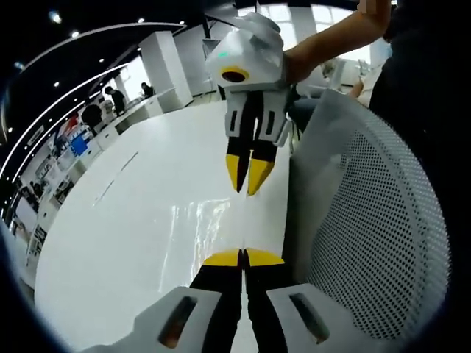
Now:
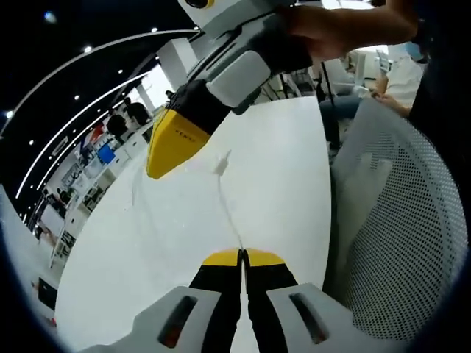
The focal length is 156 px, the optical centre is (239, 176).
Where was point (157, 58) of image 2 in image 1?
[138, 50]
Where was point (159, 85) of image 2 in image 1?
[137, 77]
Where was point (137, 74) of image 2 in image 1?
[117, 64]
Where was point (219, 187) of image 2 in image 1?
[183, 178]
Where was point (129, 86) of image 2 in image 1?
[108, 76]
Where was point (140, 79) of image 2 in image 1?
[119, 70]
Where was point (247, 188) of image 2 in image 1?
[210, 180]
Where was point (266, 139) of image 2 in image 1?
hidden
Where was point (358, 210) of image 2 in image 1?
[319, 202]
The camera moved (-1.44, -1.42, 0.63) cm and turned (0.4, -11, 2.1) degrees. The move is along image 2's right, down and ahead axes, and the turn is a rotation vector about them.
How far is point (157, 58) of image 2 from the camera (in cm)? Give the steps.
Match in image 1: (138, 50)
Lens distortion: too large to triangulate
Depth ≈ 351.9 cm
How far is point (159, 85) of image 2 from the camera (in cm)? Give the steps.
Match in image 1: (137, 77)
Lens distortion: too large to triangulate
Depth ≈ 442.9 cm
